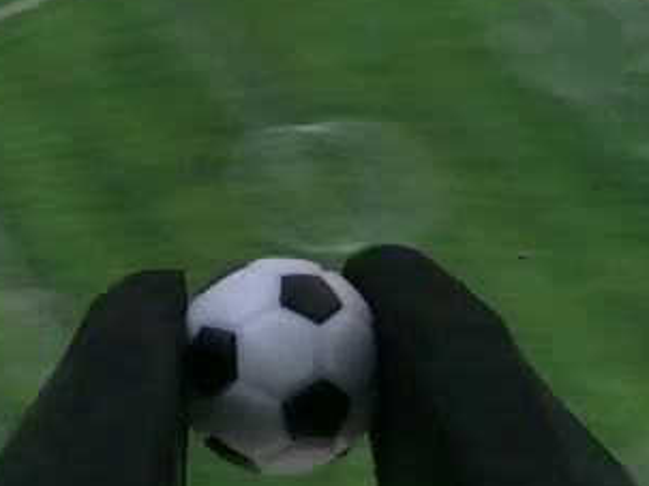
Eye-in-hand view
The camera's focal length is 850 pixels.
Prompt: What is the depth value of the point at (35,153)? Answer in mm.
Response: 196

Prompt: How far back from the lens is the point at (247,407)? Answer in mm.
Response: 84

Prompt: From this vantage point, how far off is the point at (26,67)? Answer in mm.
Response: 211

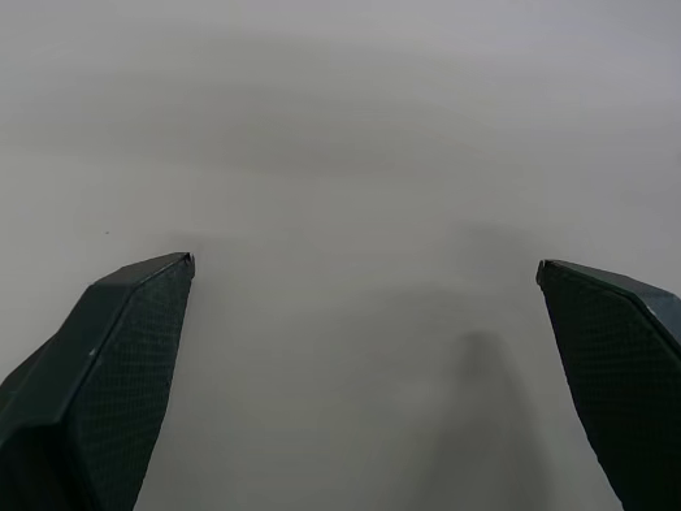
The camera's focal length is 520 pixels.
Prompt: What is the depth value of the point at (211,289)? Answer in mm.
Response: 102

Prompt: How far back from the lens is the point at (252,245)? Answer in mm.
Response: 109

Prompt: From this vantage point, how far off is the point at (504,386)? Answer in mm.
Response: 100

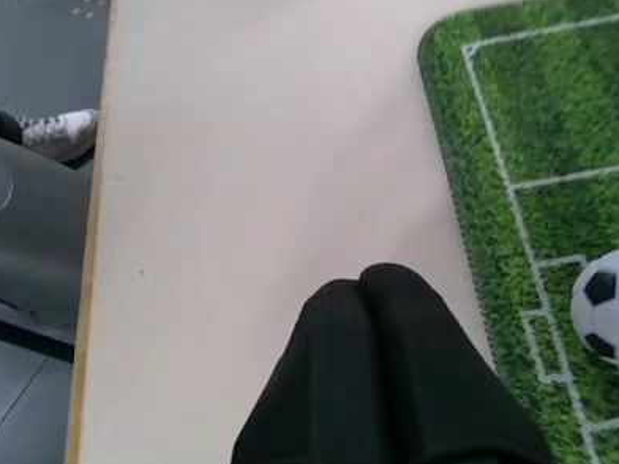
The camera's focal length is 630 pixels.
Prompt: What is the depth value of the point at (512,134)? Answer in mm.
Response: 162

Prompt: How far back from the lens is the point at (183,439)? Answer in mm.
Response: 137

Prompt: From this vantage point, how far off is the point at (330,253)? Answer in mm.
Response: 155

